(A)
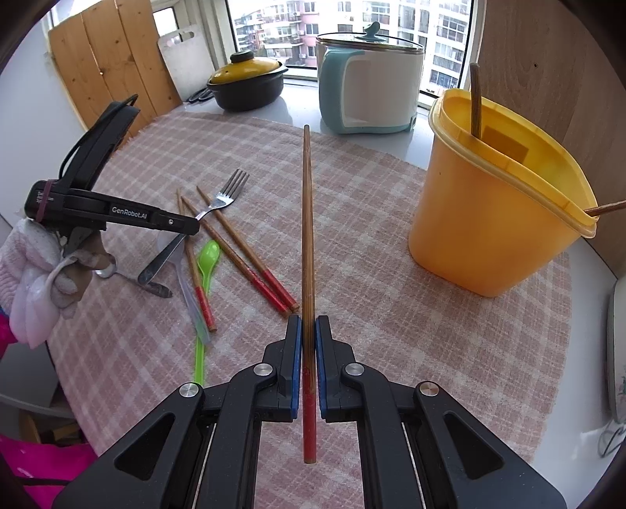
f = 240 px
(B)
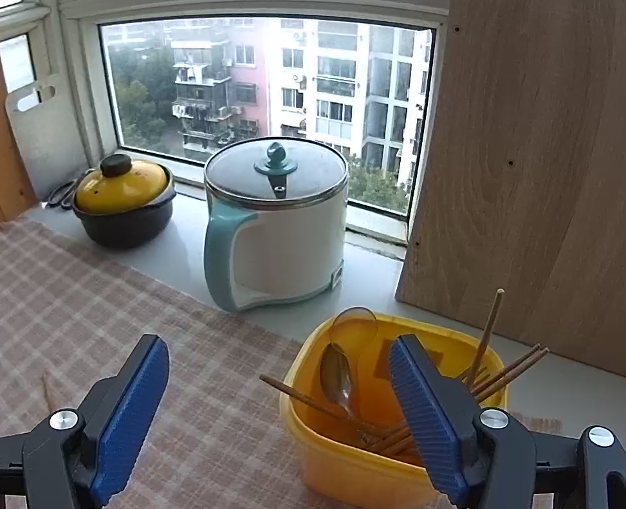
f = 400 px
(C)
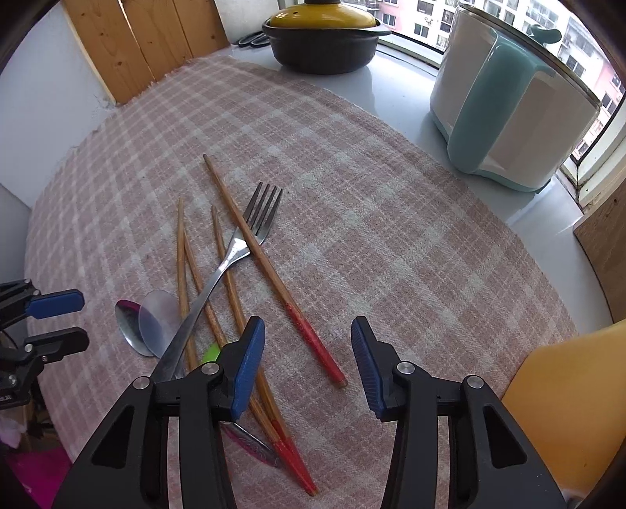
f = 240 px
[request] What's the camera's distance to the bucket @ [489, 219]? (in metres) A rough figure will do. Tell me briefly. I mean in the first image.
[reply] The depth is 0.12 m.
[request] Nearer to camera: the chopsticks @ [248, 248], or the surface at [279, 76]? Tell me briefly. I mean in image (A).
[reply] I'd say the chopsticks @ [248, 248].
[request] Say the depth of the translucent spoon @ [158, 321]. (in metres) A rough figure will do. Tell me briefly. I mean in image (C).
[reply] It's 0.15 m away.
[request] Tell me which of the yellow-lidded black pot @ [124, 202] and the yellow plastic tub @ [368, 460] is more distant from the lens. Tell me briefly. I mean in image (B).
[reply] Farther: the yellow-lidded black pot
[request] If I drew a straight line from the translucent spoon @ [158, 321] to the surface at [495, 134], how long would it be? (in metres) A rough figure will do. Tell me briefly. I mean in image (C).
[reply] That's roughly 0.27 m.
